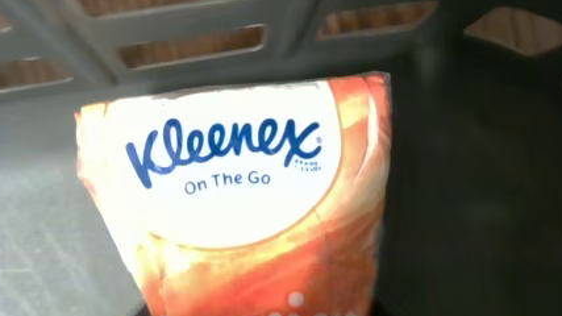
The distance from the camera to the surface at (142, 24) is 2.5 in.
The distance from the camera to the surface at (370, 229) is 2.8 in.
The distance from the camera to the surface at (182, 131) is 2.5 in.
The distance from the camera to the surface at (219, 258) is 2.5 in.
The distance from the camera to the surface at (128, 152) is 2.5 in.
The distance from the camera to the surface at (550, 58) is 3.7 in.
